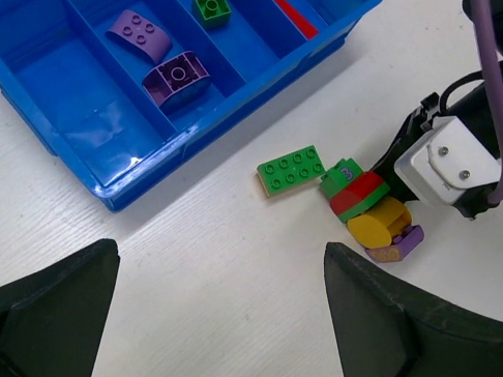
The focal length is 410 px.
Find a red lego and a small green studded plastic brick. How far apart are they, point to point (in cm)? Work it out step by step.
Red lego: at (304, 25), depth ~ 43.7 cm
Small green studded plastic brick: at (299, 167), depth ~ 41.1 cm
Offset across the image ~ 15.6 cm
Depth offset = 43.7 - 41.1 = 2.6 cm
Straight-line distance = sqrt(offset across the image**2 + depth offset**2) = sqrt(15.6**2 + 2.6**2) = 15.8 cm
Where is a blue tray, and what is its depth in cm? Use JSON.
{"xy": [35, 29], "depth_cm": 37.9}
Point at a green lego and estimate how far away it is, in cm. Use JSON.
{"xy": [212, 11], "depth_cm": 43.2}
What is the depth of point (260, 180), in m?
0.430
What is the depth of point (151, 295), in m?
0.386
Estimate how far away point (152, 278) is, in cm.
39.0
